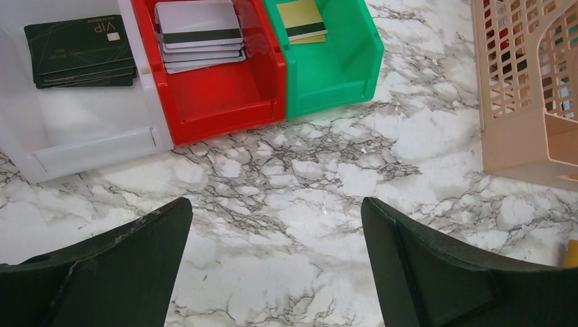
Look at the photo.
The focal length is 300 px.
Operator: Find the distance between the white bin at (88, 146) and the camera. Report lengths in mm. Just the number.
Robot: 256
Operator: Determine whether the red bin at (225, 112) is positioned farther from the camera than the yellow card at (302, 17). Yes or no?
Robot: no
Operator: So how far away from us is the spot at (93, 92) in this picture? Report lengths in mm. Just the number.
Robot: 305
Operator: Can you tell how much farther the camera is from the spot at (484, 95) than from the spot at (81, 66)? Report lengths in mm. Just the number.
Robot: 163
Operator: What is the Euclidean distance between the white bin at (88, 146) and the yellow card at (302, 17)? Report lengths in mm. Just the number.
Robot: 299
